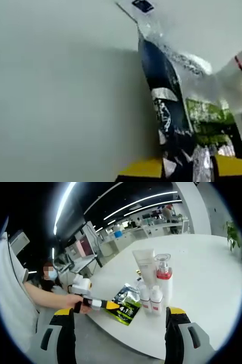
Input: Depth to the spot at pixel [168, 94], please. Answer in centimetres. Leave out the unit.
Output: 11.1
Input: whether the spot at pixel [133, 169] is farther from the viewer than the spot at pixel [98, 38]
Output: no
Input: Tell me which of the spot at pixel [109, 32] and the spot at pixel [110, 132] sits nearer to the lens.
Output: spot at pixel [110, 132]
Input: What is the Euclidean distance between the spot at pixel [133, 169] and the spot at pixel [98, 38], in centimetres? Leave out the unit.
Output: 11.1
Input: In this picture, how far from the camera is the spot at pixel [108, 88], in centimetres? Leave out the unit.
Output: 14.4
